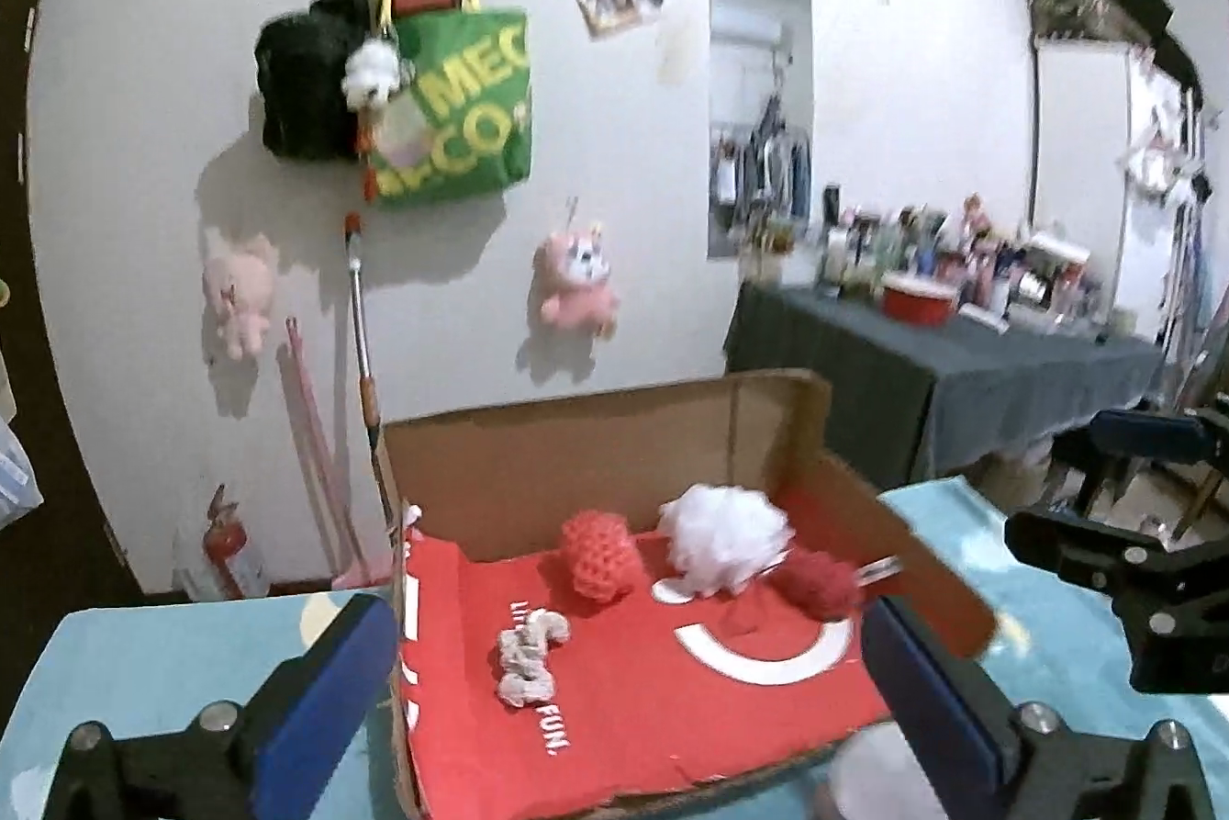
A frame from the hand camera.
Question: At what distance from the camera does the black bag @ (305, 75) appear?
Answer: Its depth is about 70.0 cm.

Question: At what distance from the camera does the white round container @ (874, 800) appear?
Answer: Its depth is about 15.0 cm.

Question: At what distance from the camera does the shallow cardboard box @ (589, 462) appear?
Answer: Its depth is about 44.3 cm.

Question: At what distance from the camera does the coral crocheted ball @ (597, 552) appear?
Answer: Its depth is about 39.1 cm.

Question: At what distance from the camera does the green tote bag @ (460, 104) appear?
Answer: Its depth is about 82.7 cm.

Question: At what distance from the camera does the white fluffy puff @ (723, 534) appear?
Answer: Its depth is about 40.5 cm.

